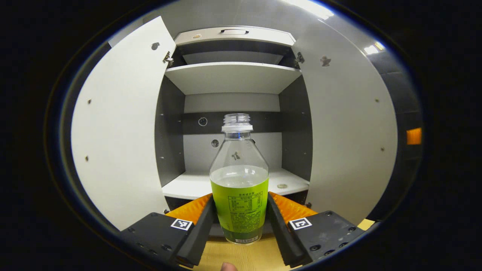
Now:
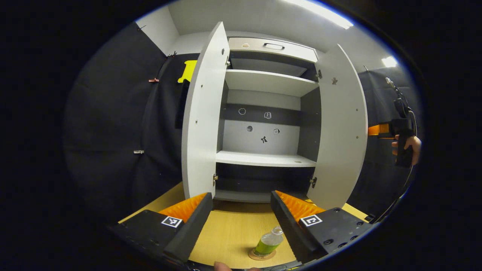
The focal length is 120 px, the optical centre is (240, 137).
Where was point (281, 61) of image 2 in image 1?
[247, 49]
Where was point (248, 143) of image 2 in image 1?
[216, 162]
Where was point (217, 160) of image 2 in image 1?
[165, 193]
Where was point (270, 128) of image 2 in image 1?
[242, 139]
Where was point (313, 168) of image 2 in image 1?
[305, 192]
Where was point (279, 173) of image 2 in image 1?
hidden
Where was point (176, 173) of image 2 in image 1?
hidden
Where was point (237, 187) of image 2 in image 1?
hidden
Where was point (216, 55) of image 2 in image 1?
[138, 50]
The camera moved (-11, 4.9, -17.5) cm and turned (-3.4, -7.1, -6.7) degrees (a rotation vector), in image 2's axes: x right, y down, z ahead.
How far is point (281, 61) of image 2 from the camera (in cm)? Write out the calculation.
Same point in image 1: (247, 49)
Lens distortion: too large to triangulate
Depth ≈ 52.2 cm
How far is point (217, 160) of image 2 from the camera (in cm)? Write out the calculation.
Same point in image 1: (165, 193)
Lens distortion: too large to triangulate
Depth ≈ 46.9 cm
